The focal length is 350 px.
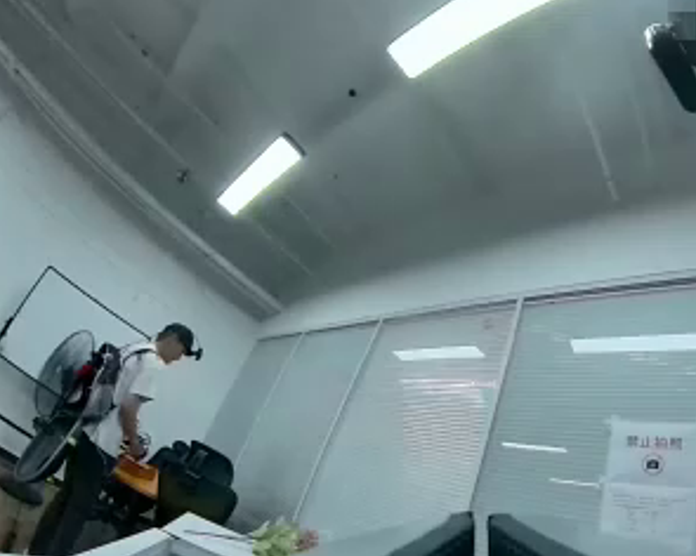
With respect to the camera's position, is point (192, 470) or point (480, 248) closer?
point (192, 470)

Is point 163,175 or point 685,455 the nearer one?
point 685,455

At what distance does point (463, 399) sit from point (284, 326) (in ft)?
9.51

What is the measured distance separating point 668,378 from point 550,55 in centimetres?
214.5

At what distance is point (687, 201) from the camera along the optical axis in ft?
4.48

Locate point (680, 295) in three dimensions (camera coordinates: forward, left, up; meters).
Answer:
(1.118, -1.440, -0.029)

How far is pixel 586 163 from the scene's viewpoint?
7.239ft

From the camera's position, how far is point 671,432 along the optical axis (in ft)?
2.72

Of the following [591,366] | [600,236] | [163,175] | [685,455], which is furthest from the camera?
[163,175]

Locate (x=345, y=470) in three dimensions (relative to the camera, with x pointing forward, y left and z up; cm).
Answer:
(206.5, 7.2, -117.3)

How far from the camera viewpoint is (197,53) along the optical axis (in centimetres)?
363.4

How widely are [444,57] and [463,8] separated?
0.869 feet

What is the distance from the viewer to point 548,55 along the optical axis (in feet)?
6.39

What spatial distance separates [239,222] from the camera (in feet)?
16.31

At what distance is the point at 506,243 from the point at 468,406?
1.21m

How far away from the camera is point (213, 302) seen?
470.8 cm

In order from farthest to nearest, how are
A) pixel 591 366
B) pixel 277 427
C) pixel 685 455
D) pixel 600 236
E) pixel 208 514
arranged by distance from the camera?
pixel 277 427
pixel 208 514
pixel 600 236
pixel 591 366
pixel 685 455

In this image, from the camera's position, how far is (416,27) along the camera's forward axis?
157.5 cm

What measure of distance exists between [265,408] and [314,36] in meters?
3.31

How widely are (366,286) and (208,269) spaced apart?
241.7 centimetres

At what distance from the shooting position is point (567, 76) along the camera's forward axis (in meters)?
1.95

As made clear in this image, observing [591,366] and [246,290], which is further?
[246,290]

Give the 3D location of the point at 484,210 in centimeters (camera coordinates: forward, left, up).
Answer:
(275.4, -107.4, 57.6)
